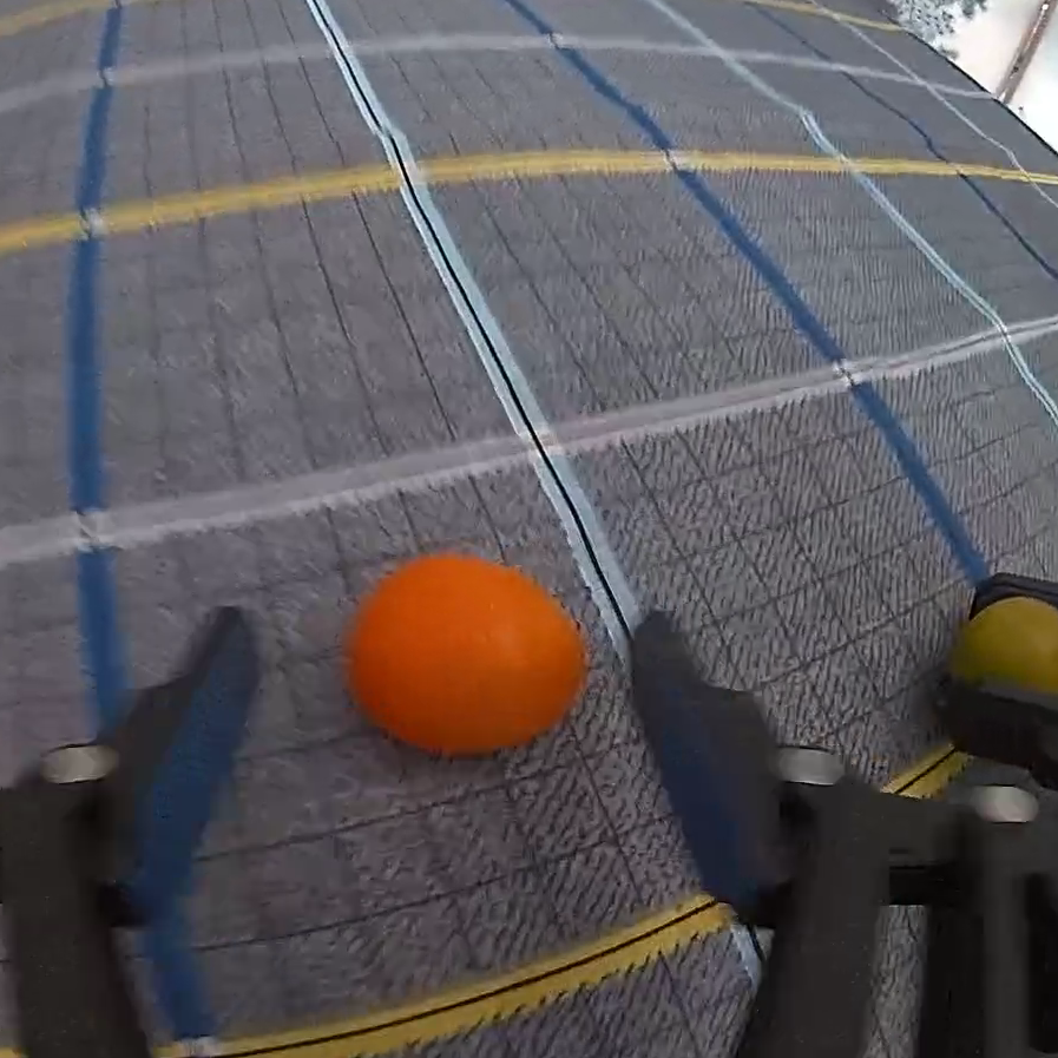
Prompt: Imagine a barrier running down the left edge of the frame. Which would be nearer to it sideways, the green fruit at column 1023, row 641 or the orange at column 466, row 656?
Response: The orange.

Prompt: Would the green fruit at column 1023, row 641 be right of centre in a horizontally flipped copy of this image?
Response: No.

